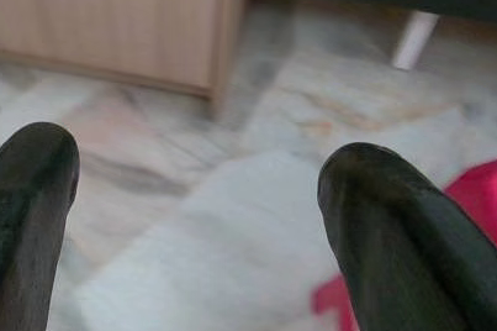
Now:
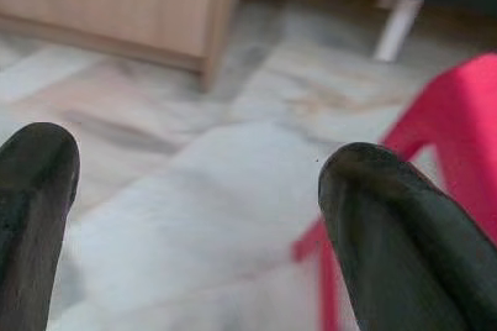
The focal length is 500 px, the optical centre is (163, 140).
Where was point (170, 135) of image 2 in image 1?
[179, 174]
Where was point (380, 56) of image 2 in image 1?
[398, 62]
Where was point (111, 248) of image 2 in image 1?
[124, 309]
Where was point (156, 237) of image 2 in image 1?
[169, 293]
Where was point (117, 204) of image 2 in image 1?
[128, 258]
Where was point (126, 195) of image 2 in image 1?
[137, 247]
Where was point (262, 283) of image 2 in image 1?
out of view
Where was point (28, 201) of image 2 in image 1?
on the gripper
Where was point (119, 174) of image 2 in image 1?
[128, 224]
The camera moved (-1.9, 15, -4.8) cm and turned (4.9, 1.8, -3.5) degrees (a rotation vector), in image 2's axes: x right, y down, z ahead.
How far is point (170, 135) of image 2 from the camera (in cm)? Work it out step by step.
In image 1: (179, 174)
Lens distortion: small
With the camera's turn undone = (179, 174) rotated by (-4.9, -1.8, 3.5) degrees = (160, 218)
Parallax in y = 218 - 135 = 83 px
Pixels from centre = 218 - 140 = 78 px
Depth = (focal length * move down - pixels from centre * move ahead) / parallax = (500 * 15 - 78 * (-4.8)) / 83 = (7500 - (-374.4)) / 83 = 7874.4 / 83 = 94.9 cm
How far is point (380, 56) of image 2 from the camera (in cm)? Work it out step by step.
In image 1: (398, 62)
Lens distortion: small
With the camera's turn undone = (398, 62) rotated by (-4.9, -1.8, 3.5) degrees = (380, 120)
Parallax in y = 120 - 56 = 64 px
Pixels from centre = 120 - 140 = -20 px
Depth = (focal length * move down - pixels from centre * move ahead) / parallax = (500 * 15 - (-20) * (-4.8)) / 64 = (7500 - 96) / 64 = 7404 / 64 = 115.7 cm
